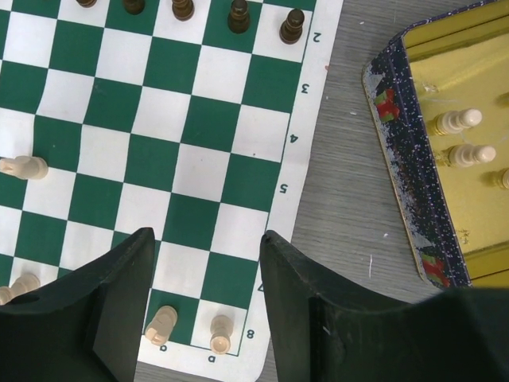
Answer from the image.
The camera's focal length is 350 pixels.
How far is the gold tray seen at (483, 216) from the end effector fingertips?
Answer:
About 21.3 centimeters straight-line.
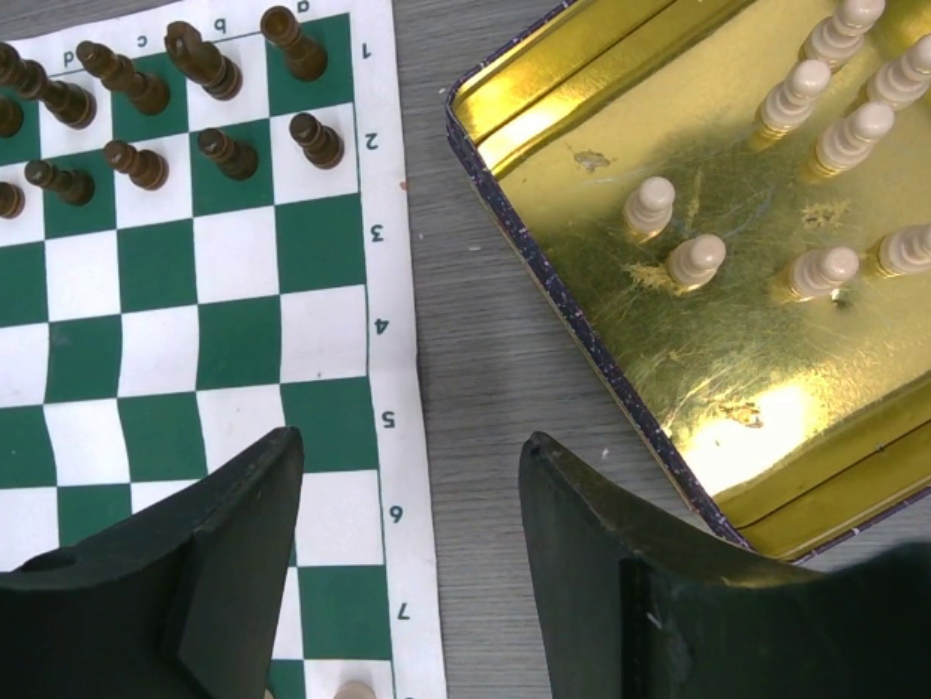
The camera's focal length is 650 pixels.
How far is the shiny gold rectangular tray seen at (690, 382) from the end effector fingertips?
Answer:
About 12.5 centimeters straight-line.
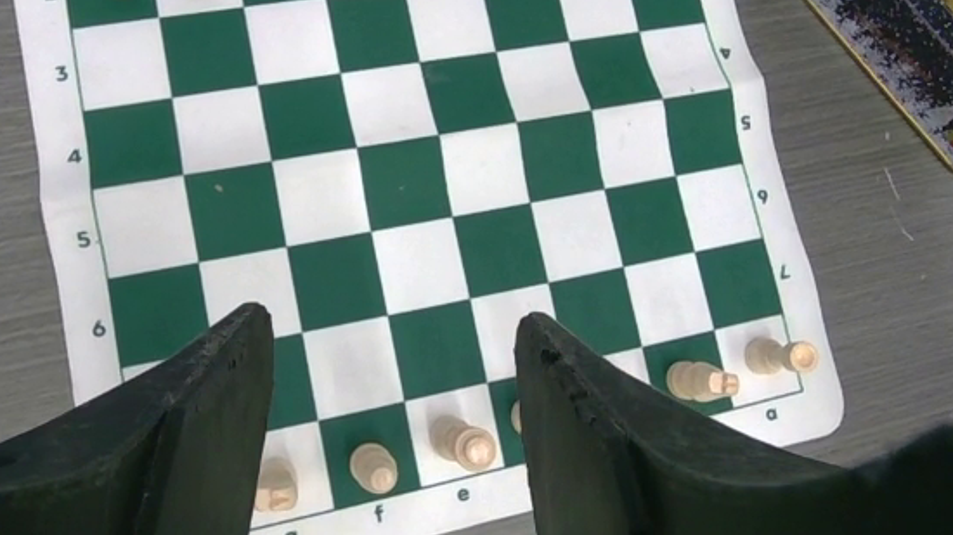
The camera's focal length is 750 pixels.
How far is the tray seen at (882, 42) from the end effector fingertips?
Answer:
About 33.7 centimeters straight-line.
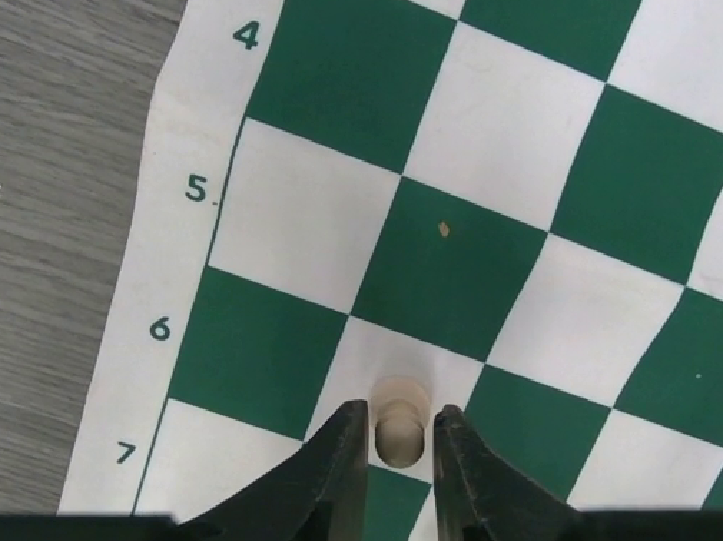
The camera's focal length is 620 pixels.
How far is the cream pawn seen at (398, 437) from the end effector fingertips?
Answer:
About 1.1 centimeters straight-line.
